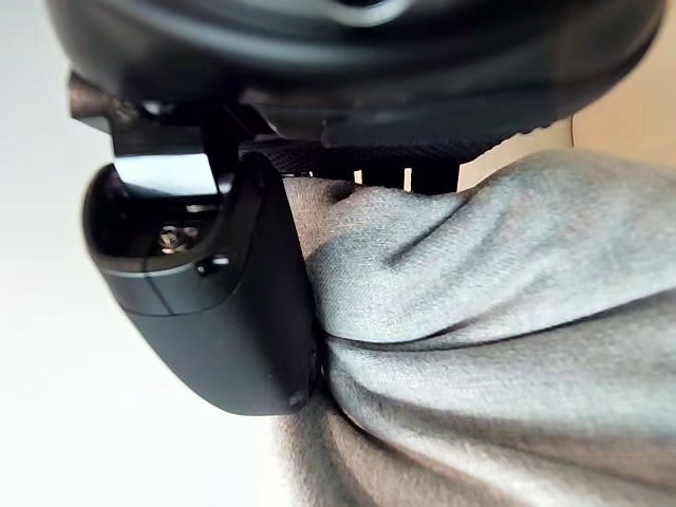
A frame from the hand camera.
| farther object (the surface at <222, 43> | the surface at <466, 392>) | surface at <466, 392> |
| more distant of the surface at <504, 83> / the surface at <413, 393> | surface at <413, 393> |
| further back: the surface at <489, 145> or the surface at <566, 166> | surface at <566, 166> |
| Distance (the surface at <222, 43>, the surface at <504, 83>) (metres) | 0.04 |
